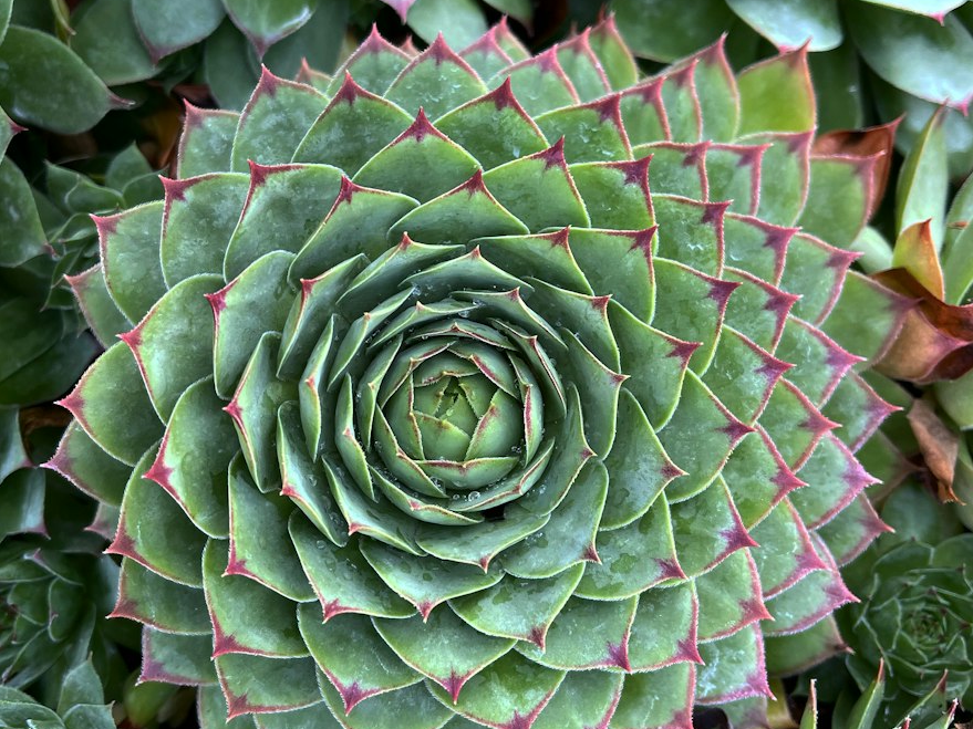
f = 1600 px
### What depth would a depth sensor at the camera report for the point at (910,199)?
26.0 centimeters.

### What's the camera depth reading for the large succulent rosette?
22.0 centimeters.

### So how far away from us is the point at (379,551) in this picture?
22.1 centimeters.

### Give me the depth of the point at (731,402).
22.1 centimeters.

